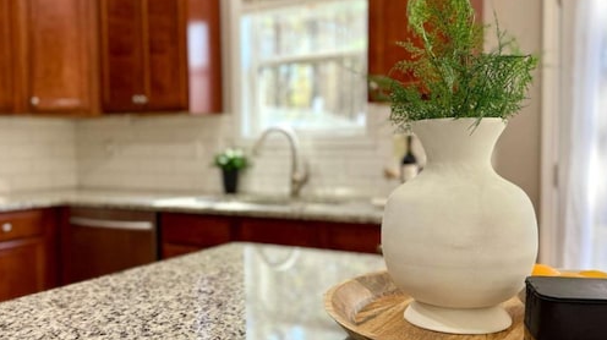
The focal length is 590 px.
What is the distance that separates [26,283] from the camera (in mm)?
3246

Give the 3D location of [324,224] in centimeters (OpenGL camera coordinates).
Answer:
(10, -25, -268)

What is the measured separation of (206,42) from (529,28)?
1771mm

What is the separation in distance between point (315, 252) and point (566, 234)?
1.66 m

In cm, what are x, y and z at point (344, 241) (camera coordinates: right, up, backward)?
(18, -32, -264)

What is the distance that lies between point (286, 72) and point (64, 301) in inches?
104

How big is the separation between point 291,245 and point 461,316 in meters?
1.95

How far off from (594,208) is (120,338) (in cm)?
243

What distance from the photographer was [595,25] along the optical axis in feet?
8.80

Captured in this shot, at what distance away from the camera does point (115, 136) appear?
13.4 feet

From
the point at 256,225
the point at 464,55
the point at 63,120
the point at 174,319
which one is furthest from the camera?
the point at 63,120

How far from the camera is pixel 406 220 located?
2.69 feet

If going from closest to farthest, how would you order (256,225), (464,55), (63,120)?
(464,55) → (256,225) → (63,120)

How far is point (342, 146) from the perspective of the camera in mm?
3343

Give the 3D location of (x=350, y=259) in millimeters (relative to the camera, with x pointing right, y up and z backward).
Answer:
(121, -231, -1520)

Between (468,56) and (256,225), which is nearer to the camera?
(468,56)

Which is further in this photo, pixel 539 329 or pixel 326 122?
pixel 326 122

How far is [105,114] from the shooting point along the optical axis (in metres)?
3.71

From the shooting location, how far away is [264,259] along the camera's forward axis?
1539 mm

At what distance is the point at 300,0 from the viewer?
3475 mm

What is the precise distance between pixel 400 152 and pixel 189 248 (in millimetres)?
1201

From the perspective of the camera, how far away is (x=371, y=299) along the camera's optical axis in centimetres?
103

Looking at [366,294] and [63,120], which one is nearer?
[366,294]
